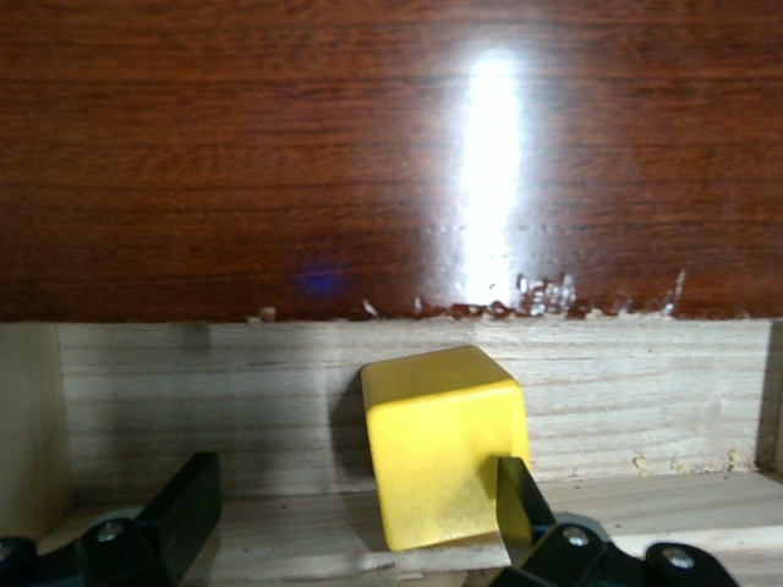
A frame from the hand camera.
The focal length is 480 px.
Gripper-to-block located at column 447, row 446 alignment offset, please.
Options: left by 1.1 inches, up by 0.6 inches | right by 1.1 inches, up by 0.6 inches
right by 1.1 inches, up by 0.6 inches
